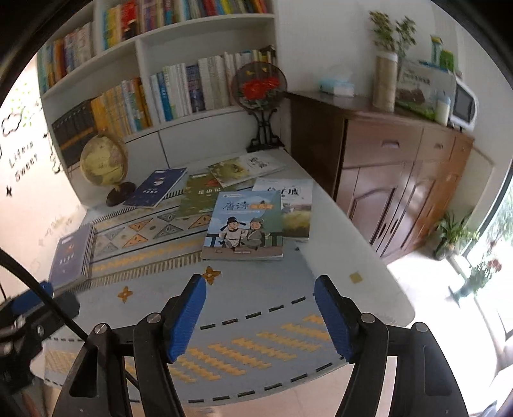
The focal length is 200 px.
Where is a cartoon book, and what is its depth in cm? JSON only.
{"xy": [245, 226], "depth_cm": 43.4}
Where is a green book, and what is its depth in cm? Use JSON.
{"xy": [200, 199], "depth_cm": 53.4}
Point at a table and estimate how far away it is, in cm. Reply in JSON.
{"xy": [342, 243], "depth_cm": 39.2}
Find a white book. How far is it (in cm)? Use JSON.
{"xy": [297, 212], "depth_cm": 45.9}
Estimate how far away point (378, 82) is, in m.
0.38
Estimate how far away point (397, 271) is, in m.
1.09
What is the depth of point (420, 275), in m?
1.04
